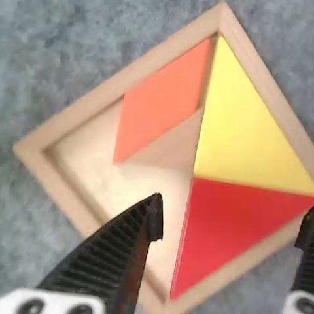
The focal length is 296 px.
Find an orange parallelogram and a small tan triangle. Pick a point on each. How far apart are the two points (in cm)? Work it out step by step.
Orange parallelogram: pixel (162, 98), depth ≈ 14.7 cm
Small tan triangle: pixel (169, 147), depth ≈ 15.1 cm
Offset in the image plane ≈ 2.4 cm
Depth offset = 15.1 - 14.7 = 0.4 cm
Distance = √(offset in the image plane² + depth offset²) = √(2.4² + 0.4²) = 2.4 cm
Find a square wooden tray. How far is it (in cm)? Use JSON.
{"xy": [123, 84], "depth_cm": 14.5}
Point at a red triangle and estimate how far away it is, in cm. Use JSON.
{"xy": [231, 223], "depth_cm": 15.4}
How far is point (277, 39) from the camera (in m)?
0.151
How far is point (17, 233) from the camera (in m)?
0.157
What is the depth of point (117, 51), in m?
0.148
